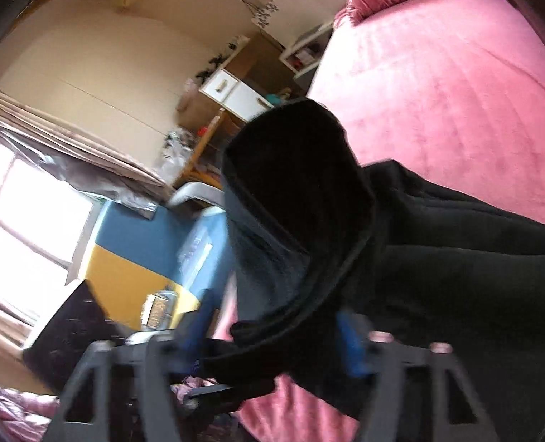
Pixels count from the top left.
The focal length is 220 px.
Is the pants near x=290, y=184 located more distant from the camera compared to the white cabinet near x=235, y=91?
no
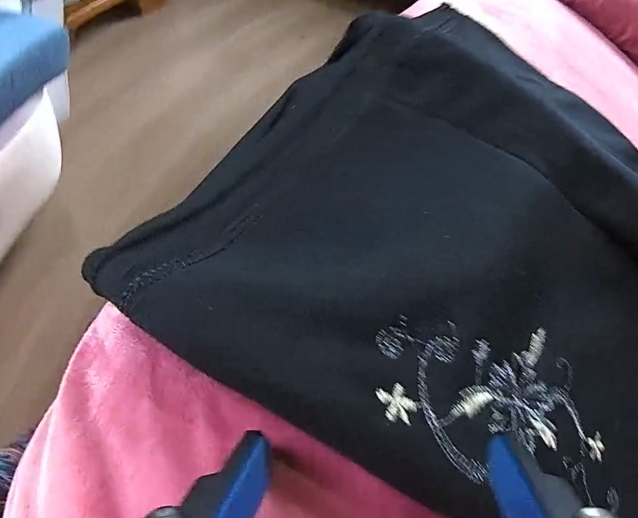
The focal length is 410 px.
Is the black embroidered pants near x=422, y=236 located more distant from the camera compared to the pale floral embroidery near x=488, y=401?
yes
